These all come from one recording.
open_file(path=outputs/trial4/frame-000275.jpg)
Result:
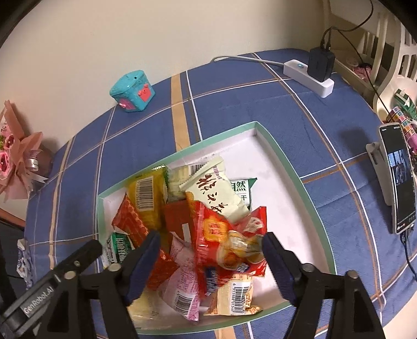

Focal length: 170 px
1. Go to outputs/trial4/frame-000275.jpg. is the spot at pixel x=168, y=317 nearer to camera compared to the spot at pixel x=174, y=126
Yes
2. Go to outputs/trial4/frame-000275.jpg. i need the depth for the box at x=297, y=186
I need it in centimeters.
18.3
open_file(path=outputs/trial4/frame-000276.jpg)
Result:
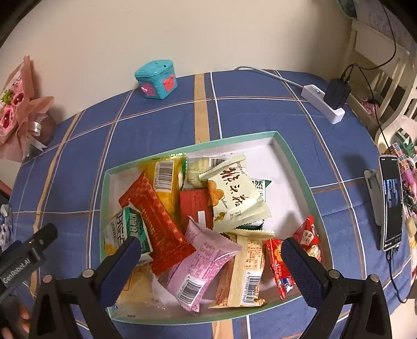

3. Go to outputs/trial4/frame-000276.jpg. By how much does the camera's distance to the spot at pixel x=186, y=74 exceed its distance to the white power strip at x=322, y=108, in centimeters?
13.1
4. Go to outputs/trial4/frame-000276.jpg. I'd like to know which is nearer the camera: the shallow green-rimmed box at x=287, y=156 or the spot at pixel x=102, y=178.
shallow green-rimmed box at x=287, y=156
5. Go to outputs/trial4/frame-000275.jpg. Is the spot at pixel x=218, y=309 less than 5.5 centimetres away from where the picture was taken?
No
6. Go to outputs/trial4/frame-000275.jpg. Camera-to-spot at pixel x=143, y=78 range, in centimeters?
33.3
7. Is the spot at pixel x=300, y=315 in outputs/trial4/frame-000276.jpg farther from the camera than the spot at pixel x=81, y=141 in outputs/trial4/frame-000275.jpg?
No
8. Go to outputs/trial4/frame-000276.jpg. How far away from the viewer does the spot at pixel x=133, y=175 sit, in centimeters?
26.0
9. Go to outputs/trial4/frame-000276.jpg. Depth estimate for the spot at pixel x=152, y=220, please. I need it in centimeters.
16.8
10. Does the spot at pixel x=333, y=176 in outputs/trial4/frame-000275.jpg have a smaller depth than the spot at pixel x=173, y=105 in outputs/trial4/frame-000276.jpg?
Yes
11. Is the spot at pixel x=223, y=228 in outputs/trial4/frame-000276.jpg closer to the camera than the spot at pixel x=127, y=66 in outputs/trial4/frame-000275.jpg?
Yes
